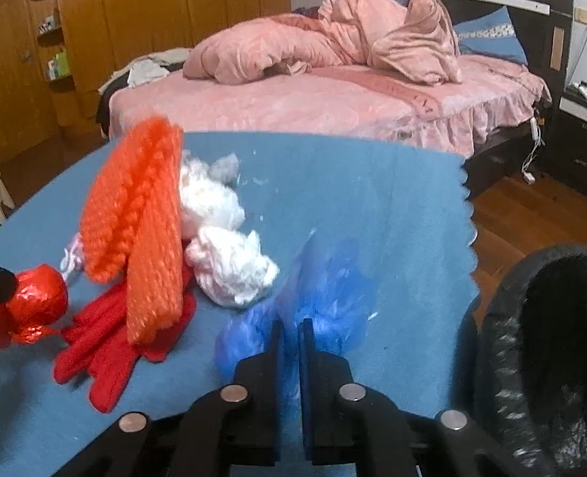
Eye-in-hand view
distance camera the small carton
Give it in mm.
Small carton not found.

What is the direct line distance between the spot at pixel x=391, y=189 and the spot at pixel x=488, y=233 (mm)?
About 923 millimeters.

